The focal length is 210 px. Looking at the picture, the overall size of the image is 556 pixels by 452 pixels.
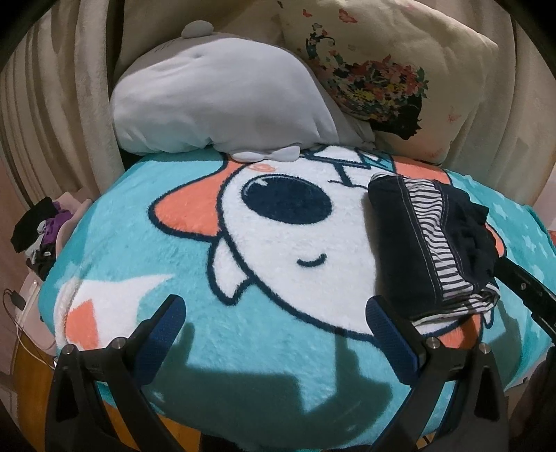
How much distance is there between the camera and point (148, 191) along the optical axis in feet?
0.778

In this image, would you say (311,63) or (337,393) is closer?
(337,393)

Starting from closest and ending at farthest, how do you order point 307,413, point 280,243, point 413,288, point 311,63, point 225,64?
point 307,413, point 413,288, point 280,243, point 225,64, point 311,63

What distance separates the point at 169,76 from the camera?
0.212 meters

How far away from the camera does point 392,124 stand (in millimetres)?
284

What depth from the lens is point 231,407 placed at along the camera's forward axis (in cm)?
10.0

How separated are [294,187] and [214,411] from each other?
9.47 inches

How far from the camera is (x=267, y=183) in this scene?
0.260 m

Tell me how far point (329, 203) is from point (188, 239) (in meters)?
0.156

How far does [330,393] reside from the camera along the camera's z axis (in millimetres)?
108

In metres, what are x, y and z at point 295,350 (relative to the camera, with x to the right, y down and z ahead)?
(0.014, 0.080, 0.130)

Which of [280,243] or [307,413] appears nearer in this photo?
[307,413]

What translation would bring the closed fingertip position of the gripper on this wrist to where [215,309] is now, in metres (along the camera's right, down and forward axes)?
(-0.045, 0.022, 0.019)

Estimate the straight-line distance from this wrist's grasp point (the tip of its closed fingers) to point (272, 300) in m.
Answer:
0.030

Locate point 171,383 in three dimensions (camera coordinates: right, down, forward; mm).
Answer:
(-72, 102, 106)

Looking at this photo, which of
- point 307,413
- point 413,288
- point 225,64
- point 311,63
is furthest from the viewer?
point 311,63

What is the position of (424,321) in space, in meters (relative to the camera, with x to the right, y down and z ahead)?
(0.123, 0.073, 0.134)

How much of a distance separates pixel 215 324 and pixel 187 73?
30.3 cm

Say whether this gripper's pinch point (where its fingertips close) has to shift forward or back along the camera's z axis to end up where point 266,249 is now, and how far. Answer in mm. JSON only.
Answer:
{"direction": "forward", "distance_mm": 55}

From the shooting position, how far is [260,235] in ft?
0.643

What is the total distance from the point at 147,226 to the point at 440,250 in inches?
10.84

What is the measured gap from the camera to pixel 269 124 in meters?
0.266

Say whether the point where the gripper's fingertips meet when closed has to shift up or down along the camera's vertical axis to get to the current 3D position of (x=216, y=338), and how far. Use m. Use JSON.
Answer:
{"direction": "down", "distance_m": 0.039}

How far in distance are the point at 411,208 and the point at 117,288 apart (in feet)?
0.897

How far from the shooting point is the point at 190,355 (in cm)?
12.2

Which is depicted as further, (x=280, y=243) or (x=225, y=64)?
(x=225, y=64)

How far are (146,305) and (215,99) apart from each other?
0.812 feet
